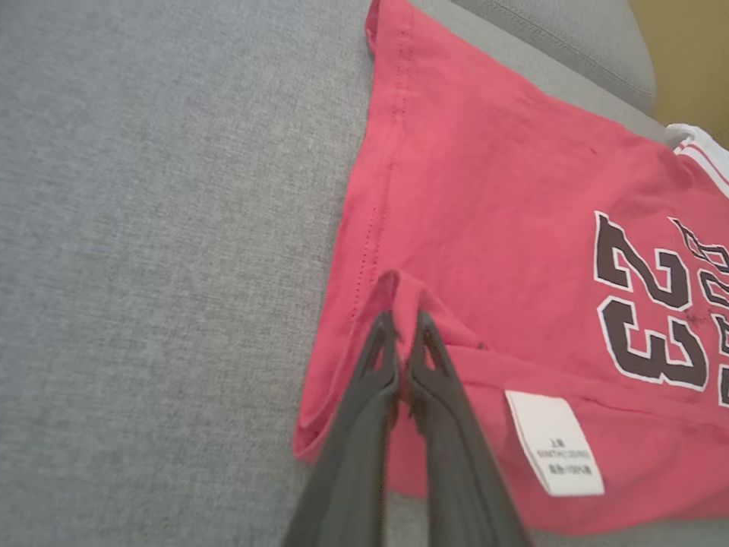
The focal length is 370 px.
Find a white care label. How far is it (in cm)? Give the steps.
Position in the image: (554, 445)
Endpoints: (531, 393), (578, 496)
Size in the image = √((578 − 531)² + (496 − 393)²) = 113 px
Actual size ≈ 3.4 cm
Depth = focal length × actual size ÷ size in the image = 370 × 3.4 ÷ 113 = 11.1 cm
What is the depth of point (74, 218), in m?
0.113
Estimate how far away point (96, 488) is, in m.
0.095
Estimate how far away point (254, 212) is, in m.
0.137
